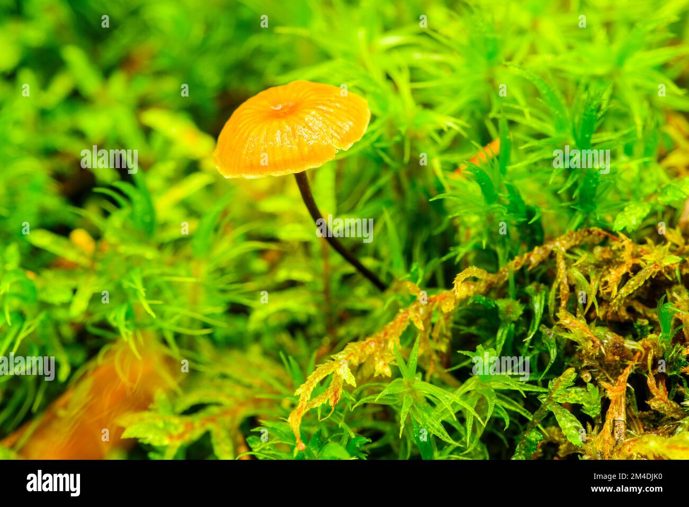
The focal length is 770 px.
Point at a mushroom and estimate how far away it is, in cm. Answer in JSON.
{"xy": [293, 140], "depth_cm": 7.5}
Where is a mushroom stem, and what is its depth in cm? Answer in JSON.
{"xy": [328, 236], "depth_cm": 8.4}
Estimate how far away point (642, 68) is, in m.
0.09
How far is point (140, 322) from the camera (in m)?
0.09
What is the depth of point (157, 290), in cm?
9.2
